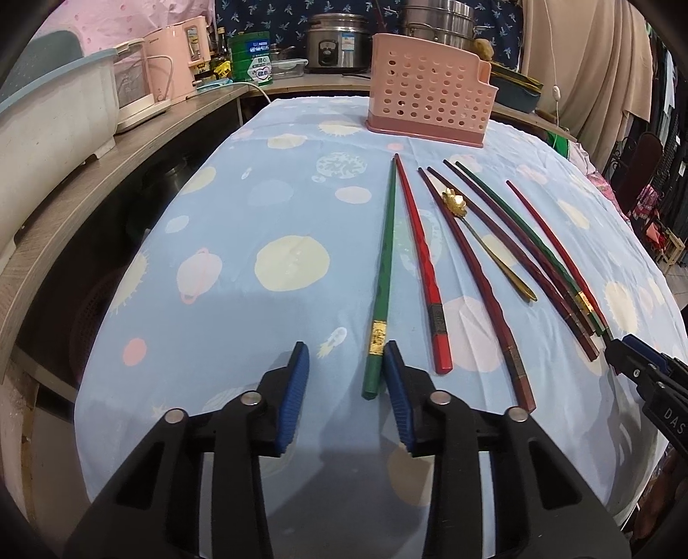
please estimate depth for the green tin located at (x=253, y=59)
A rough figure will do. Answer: 52 centimeters
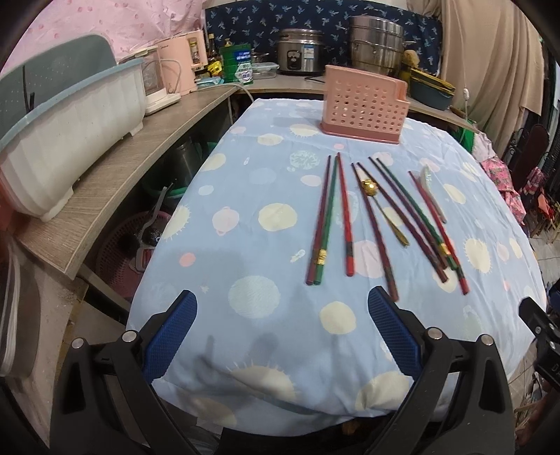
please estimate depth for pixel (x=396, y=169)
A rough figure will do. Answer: 33 centimeters
